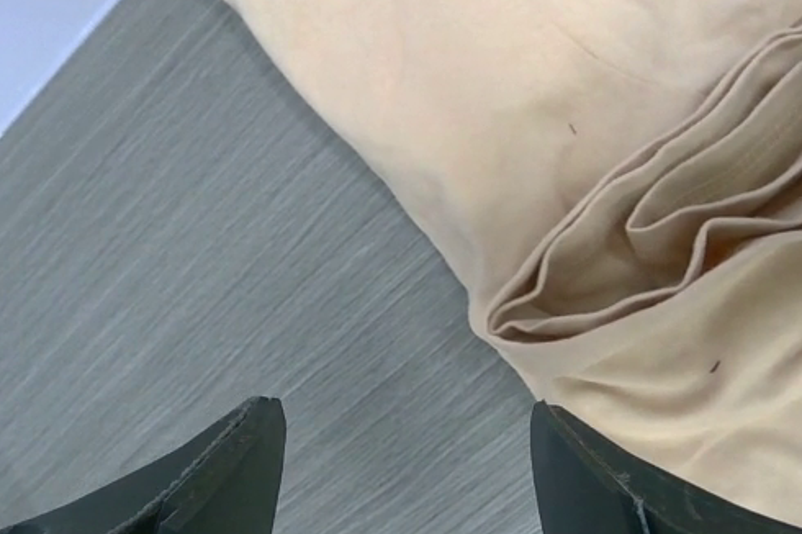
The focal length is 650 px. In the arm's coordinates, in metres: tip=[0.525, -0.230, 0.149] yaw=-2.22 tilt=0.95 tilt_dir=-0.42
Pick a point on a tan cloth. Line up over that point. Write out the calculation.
Tan cloth: pixel (665, 151)
Spot straight below the gripper: (499, 393)
Offset right in the image ~ 0.064 m
Offset up in the image ~ 0.086 m
Image right, in the arm's axes = (cos(yaw), sin(yaw)) = (cos(-2.22), sin(-2.22)) = (-0.605, -0.797)
Image up, in the arm's axes = (-sin(yaw), cos(yaw)) = (0.797, -0.605)
Move = offset right * image right + offset up * image up = 0.064 * (-0.605, -0.797) + 0.086 * (0.797, -0.605) = (0.030, -0.103) m
Target = tip + move = (0.525, -0.230) + (0.030, -0.103) = (0.555, -0.333) m
Length of the move = sqrt(0.030**2 + (-0.103)**2) = 0.107 m
Lined up to begin with (within 0.02 m)? 0.107 >= 0.02, so no
